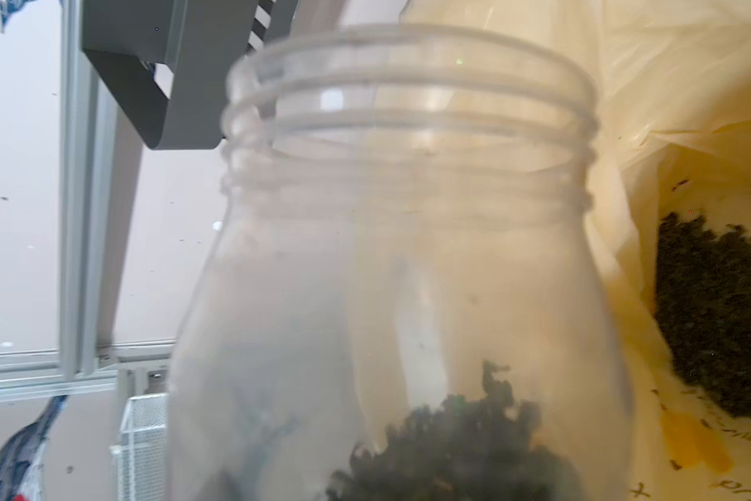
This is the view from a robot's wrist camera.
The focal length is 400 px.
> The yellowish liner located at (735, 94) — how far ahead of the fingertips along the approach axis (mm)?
Around 198 mm.
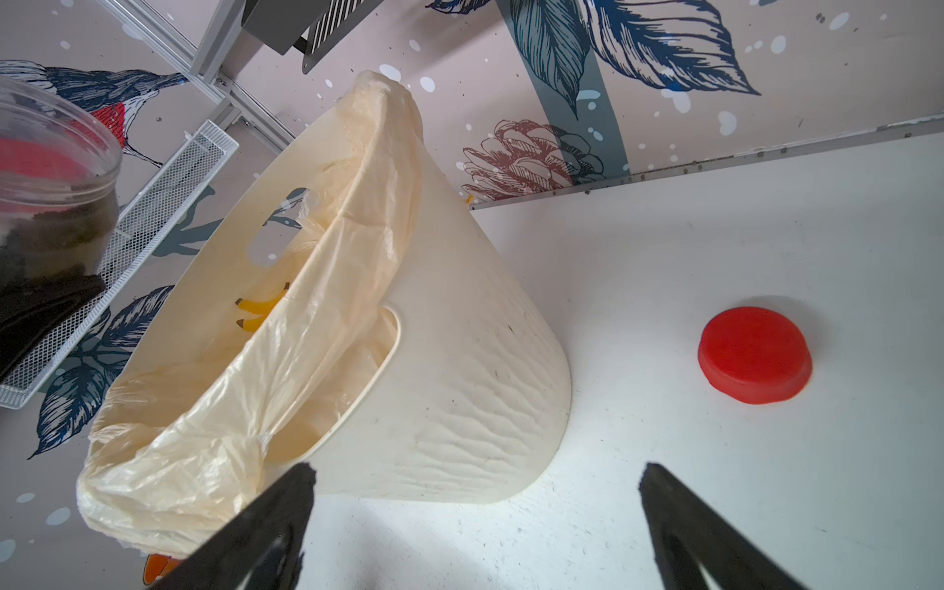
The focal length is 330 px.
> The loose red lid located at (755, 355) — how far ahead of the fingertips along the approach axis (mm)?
Around 148 mm.
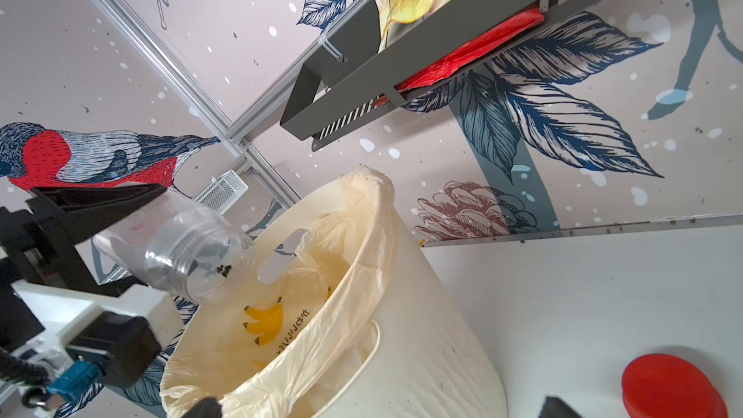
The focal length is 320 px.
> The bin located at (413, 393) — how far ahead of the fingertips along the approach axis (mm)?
Around 119 mm.
